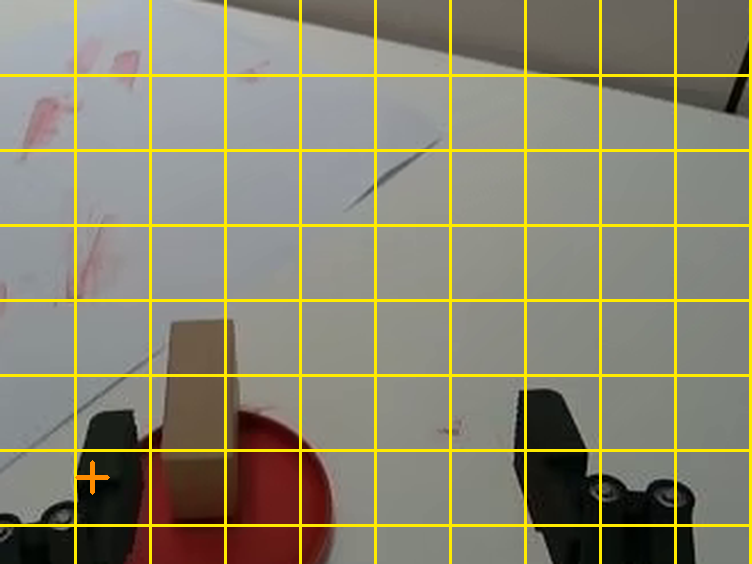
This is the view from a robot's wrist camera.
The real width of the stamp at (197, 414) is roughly 1.9 centimeters.
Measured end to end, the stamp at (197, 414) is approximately 5.4 centimeters.
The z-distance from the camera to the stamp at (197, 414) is 23.8 centimeters.
